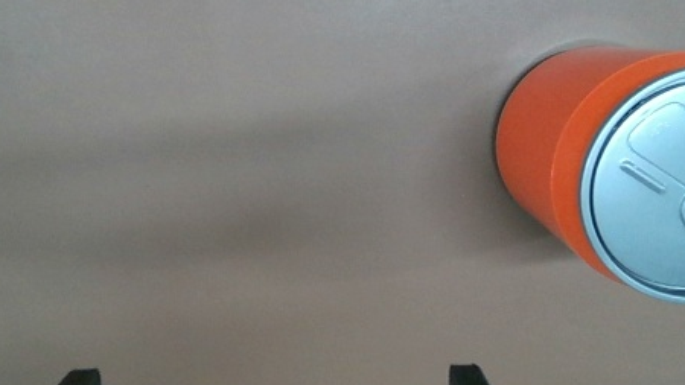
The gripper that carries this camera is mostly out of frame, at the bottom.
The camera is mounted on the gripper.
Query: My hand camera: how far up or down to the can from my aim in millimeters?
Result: 34 up
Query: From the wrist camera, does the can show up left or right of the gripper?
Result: right
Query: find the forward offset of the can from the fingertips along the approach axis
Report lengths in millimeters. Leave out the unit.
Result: 229
